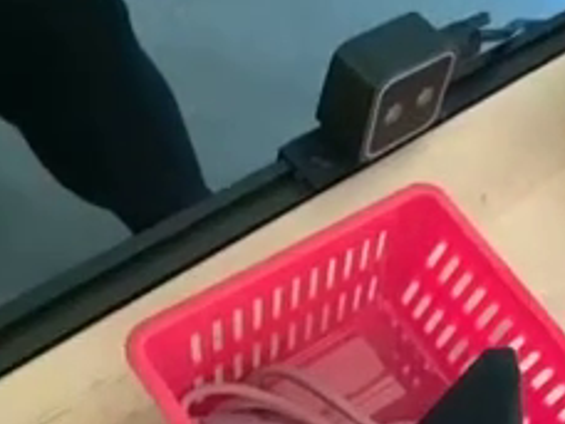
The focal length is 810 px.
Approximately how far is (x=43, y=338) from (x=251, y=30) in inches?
52.22

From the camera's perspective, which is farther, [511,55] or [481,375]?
[511,55]

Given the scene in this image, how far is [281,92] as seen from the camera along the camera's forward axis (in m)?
1.482

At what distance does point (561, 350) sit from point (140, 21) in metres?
1.373

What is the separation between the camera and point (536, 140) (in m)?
0.368

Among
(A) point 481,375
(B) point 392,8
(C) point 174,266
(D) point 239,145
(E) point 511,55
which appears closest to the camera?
(A) point 481,375

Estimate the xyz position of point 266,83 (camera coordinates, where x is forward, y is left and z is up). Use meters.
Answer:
(1.489, 0.020, 0.228)

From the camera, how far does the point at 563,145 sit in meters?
0.369

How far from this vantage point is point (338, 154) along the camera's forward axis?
33.7 centimetres

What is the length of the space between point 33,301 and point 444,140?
17.9 cm

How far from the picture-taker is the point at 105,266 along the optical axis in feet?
0.980

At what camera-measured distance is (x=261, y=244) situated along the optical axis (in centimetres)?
31.5

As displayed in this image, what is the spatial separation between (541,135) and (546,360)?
0.153 m

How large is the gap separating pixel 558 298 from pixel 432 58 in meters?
0.112

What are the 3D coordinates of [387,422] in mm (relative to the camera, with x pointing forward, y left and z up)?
(280, -37, -74)

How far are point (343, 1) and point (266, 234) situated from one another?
140.1cm

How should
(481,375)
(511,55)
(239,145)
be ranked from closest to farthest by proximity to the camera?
(481,375)
(511,55)
(239,145)

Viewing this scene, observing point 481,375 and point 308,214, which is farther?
point 308,214

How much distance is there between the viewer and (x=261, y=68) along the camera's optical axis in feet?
4.938

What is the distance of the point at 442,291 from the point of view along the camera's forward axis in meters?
0.279

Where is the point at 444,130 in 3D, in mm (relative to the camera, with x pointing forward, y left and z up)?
(364, -74, 38)

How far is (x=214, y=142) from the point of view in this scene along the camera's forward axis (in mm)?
1397
